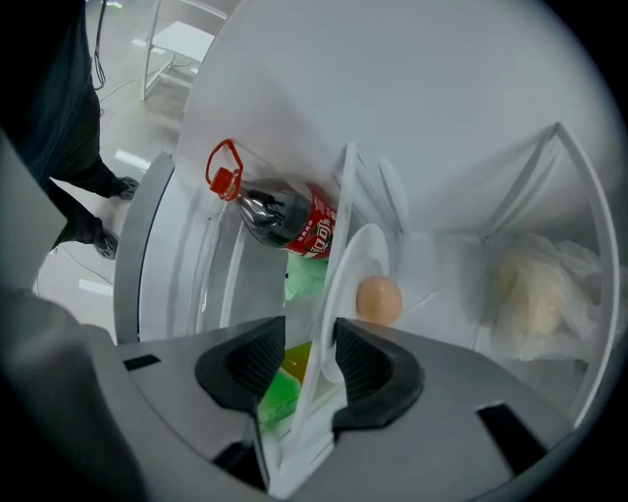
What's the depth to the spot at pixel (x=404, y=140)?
About 0.11 metres.
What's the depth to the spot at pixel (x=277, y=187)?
About 0.18 metres.
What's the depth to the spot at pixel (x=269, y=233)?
About 0.18 metres.
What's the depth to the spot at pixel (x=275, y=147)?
About 0.15 metres.
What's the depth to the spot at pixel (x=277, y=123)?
About 0.11 metres.
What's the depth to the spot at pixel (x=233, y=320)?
About 0.21 metres.
